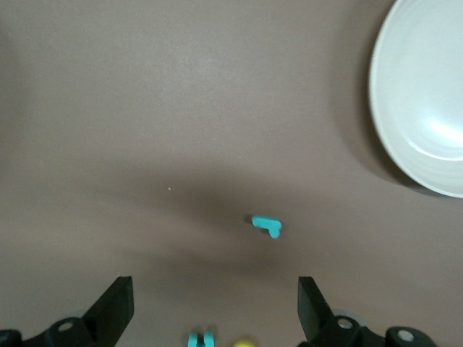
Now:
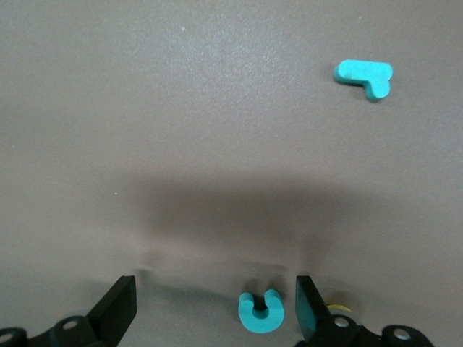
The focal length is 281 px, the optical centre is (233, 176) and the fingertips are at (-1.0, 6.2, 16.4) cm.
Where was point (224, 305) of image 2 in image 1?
[179, 338]
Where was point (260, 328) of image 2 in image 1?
out of view
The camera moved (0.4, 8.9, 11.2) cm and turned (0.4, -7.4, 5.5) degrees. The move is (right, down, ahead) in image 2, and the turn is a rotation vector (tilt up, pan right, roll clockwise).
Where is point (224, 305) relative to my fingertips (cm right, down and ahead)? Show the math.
Same point in image 1: (179, 338)
Lens distortion: small, but there's too little parallax to triangulate reliably
Estimated depth: about 15.9 cm
Right of the camera = (x - centre x) * depth / focal length = (224 - 233) * 15.9 / 281 = -0.5 cm
Down from the camera = (y - centre y) * depth / focal length = (305 - 176) * 15.9 / 281 = 7.3 cm
From the fingertips = (right, down, depth) - fingertips = (-0.5, 7.3, 15.9) - (-1.0, 6.2, 16.4) = (0.5, 1.1, -0.5) cm
Between the fingers? maybe
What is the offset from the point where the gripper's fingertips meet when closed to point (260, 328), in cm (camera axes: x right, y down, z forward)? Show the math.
Same point in image 1: out of view, so can't triangulate
Estimated depth: about 15.2 cm
Right of the camera = (x - centre x) * depth / focal length = (260 - 233) * 15.2 / 281 = 1.5 cm
Down from the camera = (y - centre y) * depth / focal length = (328 - 176) * 15.2 / 281 = 8.2 cm
From the fingertips = (right, down, depth) - fingertips = (1.5, 8.2, 15.2) - (-1.0, 6.2, 16.4) = (2.5, 2.0, -1.2) cm
Between the fingers? no
